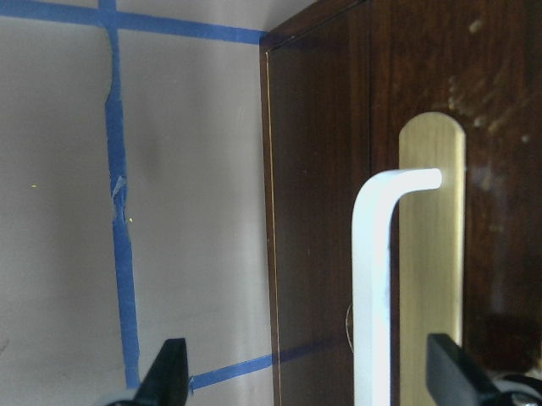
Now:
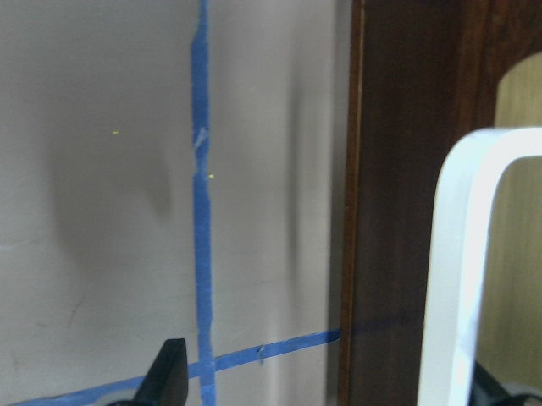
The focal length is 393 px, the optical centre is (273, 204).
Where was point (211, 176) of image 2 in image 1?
[130, 220]
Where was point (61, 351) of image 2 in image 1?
out of view
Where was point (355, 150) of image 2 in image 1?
[270, 188]
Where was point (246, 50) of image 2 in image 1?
[159, 104]
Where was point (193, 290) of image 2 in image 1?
[118, 328]
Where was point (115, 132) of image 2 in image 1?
[33, 185]
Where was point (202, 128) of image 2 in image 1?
[119, 177]
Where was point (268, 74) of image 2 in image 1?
[182, 124]
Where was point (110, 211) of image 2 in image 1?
[31, 258]
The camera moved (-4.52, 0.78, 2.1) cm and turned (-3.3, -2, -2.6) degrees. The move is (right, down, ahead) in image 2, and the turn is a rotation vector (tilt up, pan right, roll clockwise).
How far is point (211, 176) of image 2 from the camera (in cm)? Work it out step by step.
Same point in image 1: (130, 220)
Lens distortion: small
Corrected for the turn = (130, 220) rotated by (3.3, 2, 2.6) degrees = (145, 191)
Shift in x = 145 − 211 = -66 px
Pixels from centre = 145 − 273 = -128 px
Depth = (focal length × move right − pixels from centre × move ahead) / shift = (393 × (-4.52) − (-128) × 2.1) / (-66) = (-1776.36 − (-268.8)) / (-66) = -1507.56 / (-66) = 22.8 cm
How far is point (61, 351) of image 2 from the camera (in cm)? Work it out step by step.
Same point in image 1: out of view, so can't triangulate
Depth ≈ 21.1 cm
